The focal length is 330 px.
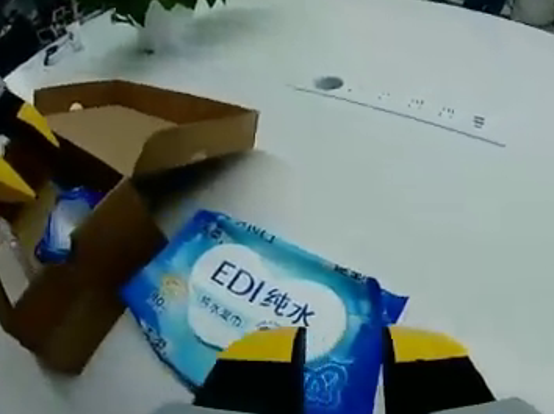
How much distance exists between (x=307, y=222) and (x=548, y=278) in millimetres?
216

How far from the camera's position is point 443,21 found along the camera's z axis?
1.938 ft

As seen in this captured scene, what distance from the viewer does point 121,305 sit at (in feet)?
0.82

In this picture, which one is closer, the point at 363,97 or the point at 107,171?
the point at 107,171

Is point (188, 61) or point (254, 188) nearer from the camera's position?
point (254, 188)

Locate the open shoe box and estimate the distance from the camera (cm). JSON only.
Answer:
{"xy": [91, 213], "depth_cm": 20.8}

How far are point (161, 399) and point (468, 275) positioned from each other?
25.1 cm

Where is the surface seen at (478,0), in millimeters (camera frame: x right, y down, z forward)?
(1499, -1626, 1841)

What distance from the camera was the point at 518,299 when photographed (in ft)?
0.64

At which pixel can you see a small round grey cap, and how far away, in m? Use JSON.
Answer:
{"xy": [329, 83], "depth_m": 0.439}

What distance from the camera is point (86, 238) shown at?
20.8cm

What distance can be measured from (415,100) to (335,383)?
0.36 m

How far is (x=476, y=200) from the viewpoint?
0.27 m

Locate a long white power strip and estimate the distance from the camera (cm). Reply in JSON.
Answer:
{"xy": [412, 107], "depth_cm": 37.5}

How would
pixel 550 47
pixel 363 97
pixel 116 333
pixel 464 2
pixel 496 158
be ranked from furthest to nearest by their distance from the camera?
pixel 464 2 → pixel 550 47 → pixel 363 97 → pixel 496 158 → pixel 116 333

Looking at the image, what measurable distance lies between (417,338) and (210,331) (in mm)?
144

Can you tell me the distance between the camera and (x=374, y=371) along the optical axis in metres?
0.17

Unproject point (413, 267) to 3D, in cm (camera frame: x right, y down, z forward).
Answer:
(10.4, 4.9, 23.7)

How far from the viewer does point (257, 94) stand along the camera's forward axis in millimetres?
448

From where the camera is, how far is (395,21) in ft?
1.99
